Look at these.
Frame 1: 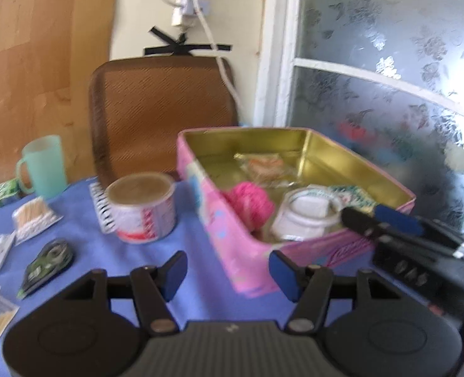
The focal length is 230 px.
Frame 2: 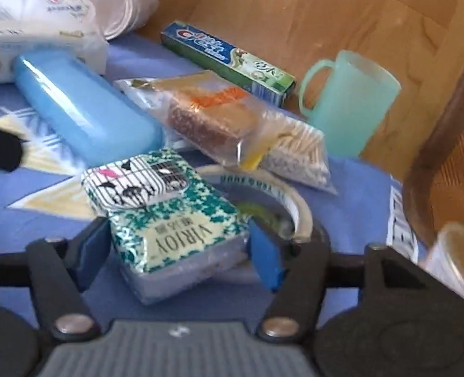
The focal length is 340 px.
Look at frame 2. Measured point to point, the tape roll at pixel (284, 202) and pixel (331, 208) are 66 millimetres apart.
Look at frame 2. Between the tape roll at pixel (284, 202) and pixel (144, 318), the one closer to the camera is pixel (144, 318).
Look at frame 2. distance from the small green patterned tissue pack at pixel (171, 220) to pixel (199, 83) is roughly 132 millimetres
